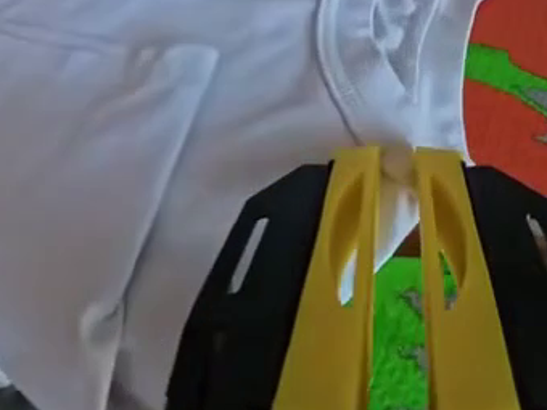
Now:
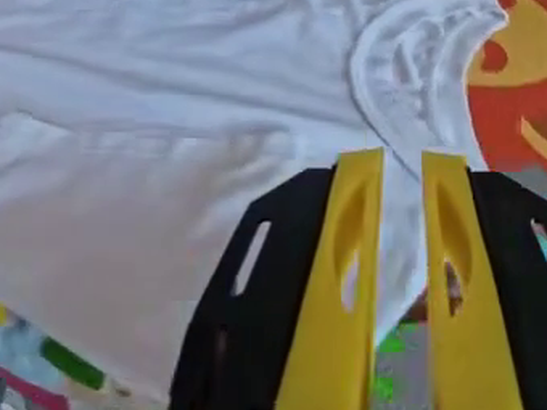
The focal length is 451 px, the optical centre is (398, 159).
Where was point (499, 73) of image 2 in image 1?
out of view
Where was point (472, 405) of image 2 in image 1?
on the gripper
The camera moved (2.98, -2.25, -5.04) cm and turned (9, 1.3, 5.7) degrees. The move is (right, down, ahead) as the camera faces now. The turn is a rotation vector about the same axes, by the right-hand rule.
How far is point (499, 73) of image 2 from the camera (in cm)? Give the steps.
Same point in image 1: out of view, so can't triangulate
Depth ≈ 41.3 cm
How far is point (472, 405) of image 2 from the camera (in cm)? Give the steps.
Same point in image 1: it moves with the camera, so can't triangulate
Depth ≈ 6.1 cm
